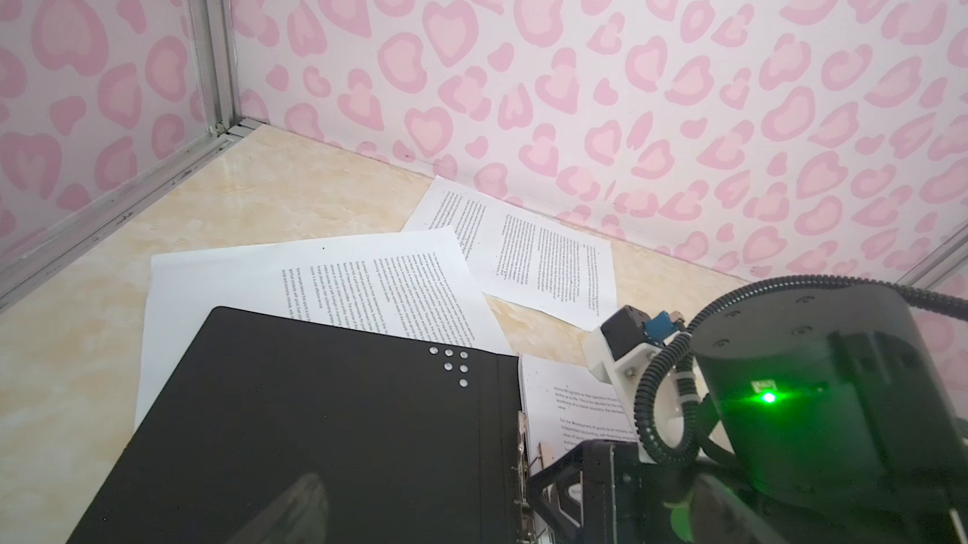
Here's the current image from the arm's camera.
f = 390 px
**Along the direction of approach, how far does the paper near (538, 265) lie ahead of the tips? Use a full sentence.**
Looking down the gripper's axis, the fingertips are behind the paper near (538, 265) by 41.5 centimeters.

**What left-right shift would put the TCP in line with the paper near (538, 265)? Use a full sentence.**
The left-right offset of the paper near (538, 265) with respect to the end effector is 5.3 centimeters right.

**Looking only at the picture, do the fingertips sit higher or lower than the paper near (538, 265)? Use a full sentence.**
In the picture, the fingertips appear lower than the paper near (538, 265).

